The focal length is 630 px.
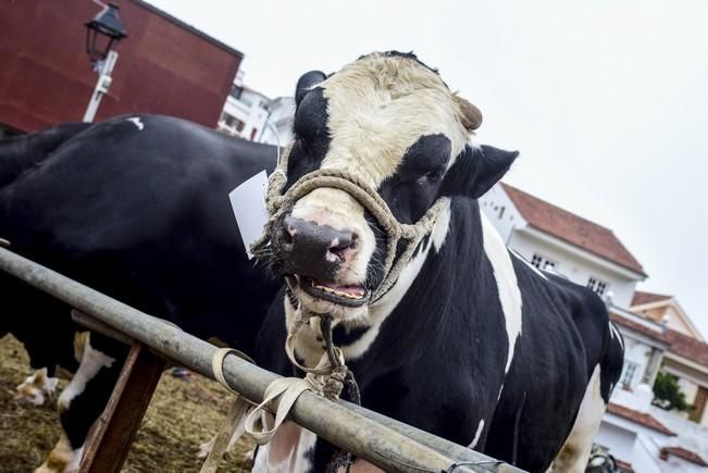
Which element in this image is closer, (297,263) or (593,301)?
(297,263)

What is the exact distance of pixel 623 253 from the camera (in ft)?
111

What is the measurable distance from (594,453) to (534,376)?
9.39ft

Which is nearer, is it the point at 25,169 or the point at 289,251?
the point at 289,251

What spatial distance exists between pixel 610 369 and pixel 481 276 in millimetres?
2796

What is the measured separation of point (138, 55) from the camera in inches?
648

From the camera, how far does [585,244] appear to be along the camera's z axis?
105 ft

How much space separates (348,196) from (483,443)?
4.73 feet

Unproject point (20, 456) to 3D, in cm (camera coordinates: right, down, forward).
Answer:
(-190, 125, 361)

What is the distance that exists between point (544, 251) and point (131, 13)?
22494mm

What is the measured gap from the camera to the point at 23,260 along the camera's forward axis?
2.10 metres

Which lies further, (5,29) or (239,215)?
(5,29)

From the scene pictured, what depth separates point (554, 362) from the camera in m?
3.70

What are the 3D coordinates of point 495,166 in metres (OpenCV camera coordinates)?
(0.55, -0.27, 2.48)

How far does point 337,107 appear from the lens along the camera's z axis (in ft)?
6.91

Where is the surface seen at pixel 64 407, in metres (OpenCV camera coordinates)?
(-1.53, 0.90, 3.35)

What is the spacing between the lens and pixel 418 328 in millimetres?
2420

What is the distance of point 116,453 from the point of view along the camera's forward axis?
68.9 inches

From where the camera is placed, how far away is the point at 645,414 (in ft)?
79.2

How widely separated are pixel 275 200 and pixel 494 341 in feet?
4.36

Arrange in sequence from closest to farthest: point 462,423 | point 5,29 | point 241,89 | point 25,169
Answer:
point 462,423 → point 25,169 → point 5,29 → point 241,89

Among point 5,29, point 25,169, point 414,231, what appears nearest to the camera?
point 414,231

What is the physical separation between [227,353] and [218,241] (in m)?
2.15
